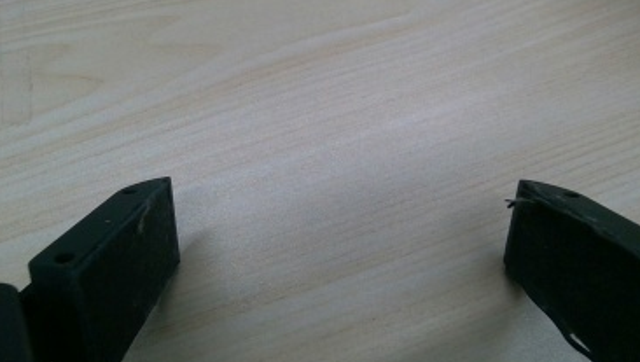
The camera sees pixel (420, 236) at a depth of 10 cm.
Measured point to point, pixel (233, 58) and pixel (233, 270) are 7 cm apart.
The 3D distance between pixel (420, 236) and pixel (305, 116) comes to 5 cm.
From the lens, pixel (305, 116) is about 12 cm away.
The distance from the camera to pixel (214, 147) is 11 cm.
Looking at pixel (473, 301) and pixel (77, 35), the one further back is pixel (77, 35).
